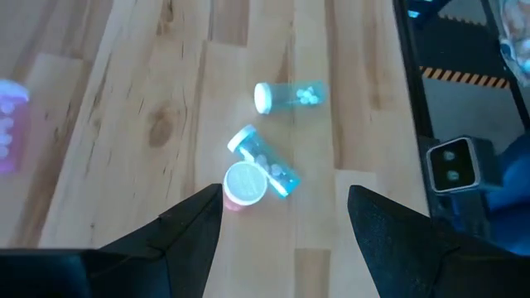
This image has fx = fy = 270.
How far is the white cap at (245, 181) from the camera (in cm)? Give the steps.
Actual size ≈ 2.7 cm
Endpoints: (245, 161), (245, 205)
Apparent size = 205 − 161 = 44 px
Distance = focal length × actual size ÷ apparent size = 270 × 2.7 ÷ 44 = 16.6 cm
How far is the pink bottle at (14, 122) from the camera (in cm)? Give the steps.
Actual size ≈ 6.5 cm
Endpoints: (14, 82), (14, 170)
Apparent size = 170 − 82 = 88 px
Distance = focal length × actual size ÷ apparent size = 270 × 6.5 ÷ 88 = 19.9 cm
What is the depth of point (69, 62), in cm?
22.8
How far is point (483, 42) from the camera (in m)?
1.756
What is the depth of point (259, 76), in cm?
26.3
